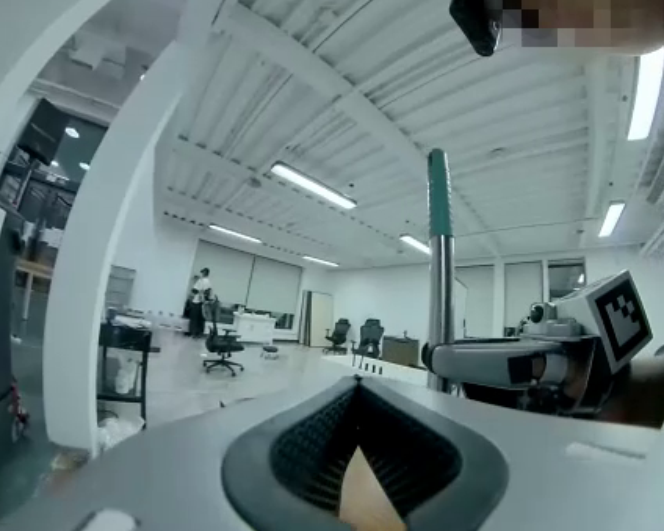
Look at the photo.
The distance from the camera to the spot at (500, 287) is 4103 mm.
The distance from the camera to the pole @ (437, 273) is 183 mm.
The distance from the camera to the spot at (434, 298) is 180 mm.
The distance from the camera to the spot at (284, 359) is 4925 mm.
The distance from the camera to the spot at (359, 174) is 2839 mm.
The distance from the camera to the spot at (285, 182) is 3313 mm.
